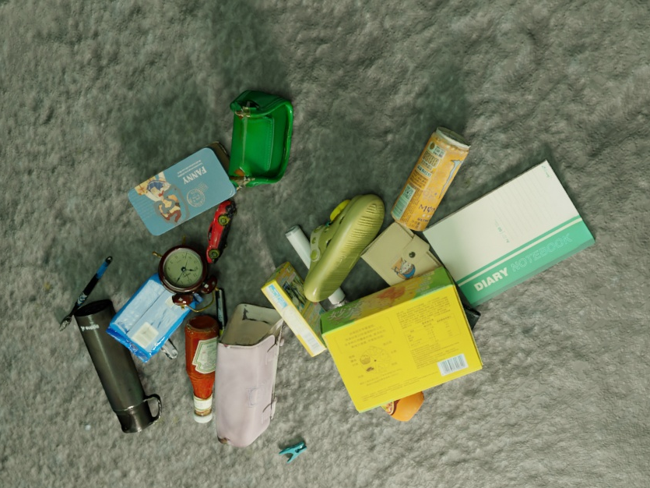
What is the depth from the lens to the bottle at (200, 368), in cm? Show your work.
Edges: (202, 314), (202, 423)
Actual size across the view ≈ 19.0 cm
Size in pixels = 423 - 314 = 109 px
Focal length ≈ 710 px
Depth = focal length · actual size / size in pixels = 710 · 19.0 / 109 = 123.8 cm
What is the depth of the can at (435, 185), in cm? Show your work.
Edges: (456, 133), (403, 225)
Actual size across the view ≈ 15.4 cm
Size in pixels = √((456 - 403)² + (225 - 133)²) = 106 px
Depth = focal length · actual size / size in pixels = 710 · 15.4 / 106 = 103.2 cm
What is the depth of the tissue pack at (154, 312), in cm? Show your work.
Edges: (198, 295), (143, 362)
Actual size across the view ≈ 14.7 cm
Size in pixels = √((198 - 143)² + (362 - 295)²) = 87 px
Depth = focal length · actual size / size in pixels = 710 · 14.7 / 87 = 120.0 cm
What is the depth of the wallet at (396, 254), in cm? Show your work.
Edges: (389, 225), (434, 269)
Actual size across the view ≈ 9.6 cm
Size in pixels = √((434 - 389)² + (269 - 225)²) = 63 px
Depth = focal length · actual size / size in pixels = 710 · 9.6 / 63 = 108.2 cm
